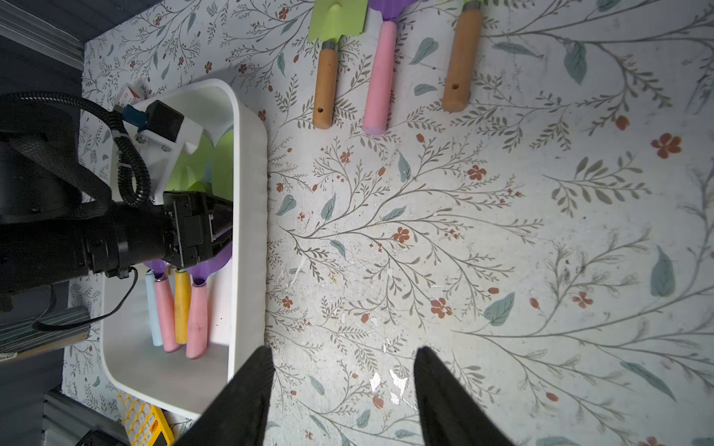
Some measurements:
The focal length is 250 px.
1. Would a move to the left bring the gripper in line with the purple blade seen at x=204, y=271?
yes
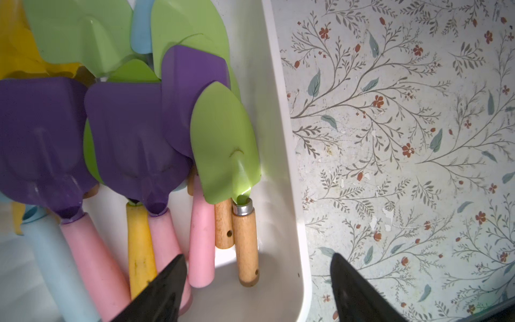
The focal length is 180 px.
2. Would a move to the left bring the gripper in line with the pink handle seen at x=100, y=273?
yes
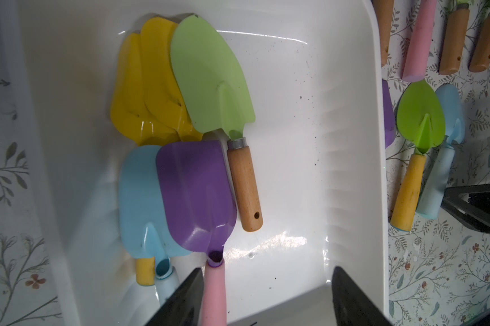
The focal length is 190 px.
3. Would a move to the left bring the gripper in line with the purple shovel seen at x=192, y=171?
yes
